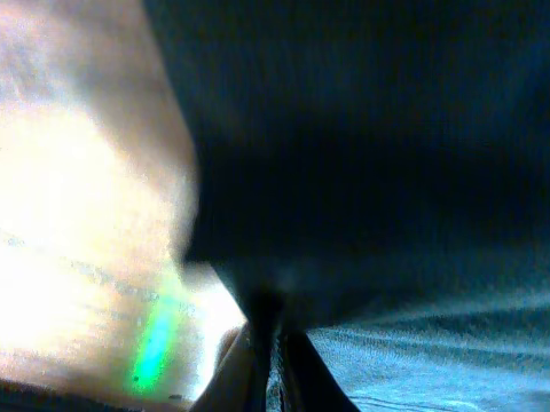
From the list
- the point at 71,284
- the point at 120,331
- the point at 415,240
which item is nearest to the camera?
the point at 415,240

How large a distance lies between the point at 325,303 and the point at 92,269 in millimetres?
54

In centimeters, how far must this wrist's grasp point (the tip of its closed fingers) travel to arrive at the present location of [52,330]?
7.3

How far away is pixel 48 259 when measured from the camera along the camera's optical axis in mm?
83

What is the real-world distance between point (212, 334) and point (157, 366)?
0.144ft

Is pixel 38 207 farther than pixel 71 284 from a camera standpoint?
No

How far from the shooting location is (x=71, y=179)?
0.062 metres

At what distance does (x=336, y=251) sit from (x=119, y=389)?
0.149m

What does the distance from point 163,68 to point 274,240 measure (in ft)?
0.115

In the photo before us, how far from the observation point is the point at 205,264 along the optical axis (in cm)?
7.7

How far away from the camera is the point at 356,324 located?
0.301 ft

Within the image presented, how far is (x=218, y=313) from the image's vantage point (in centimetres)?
9.5

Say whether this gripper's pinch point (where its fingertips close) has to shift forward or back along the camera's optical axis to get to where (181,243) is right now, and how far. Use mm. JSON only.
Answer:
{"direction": "back", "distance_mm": 24}

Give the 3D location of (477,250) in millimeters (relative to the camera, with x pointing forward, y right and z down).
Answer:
(65, 36, 8)

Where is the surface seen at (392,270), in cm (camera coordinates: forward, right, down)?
(7.1, 2.2, 1.2)

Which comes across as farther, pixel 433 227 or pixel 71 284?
pixel 71 284

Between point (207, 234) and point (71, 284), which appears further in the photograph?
point (71, 284)

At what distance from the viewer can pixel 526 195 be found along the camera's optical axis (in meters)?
0.055

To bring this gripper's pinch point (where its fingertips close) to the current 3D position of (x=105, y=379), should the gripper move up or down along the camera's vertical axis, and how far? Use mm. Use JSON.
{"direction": "down", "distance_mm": 39}

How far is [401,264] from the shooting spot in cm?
7.0

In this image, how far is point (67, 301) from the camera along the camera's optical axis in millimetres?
99

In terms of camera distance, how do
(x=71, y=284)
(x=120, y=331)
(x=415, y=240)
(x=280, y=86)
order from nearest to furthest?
(x=280, y=86), (x=415, y=240), (x=71, y=284), (x=120, y=331)

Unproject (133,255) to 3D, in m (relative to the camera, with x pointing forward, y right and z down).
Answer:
(0.078, -0.030, 0.010)

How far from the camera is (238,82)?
44mm

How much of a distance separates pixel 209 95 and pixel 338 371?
0.348 ft

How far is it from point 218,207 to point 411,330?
2.40 inches

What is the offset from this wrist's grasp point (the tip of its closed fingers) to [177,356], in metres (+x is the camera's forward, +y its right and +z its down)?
(0.030, -0.031, 0.017)
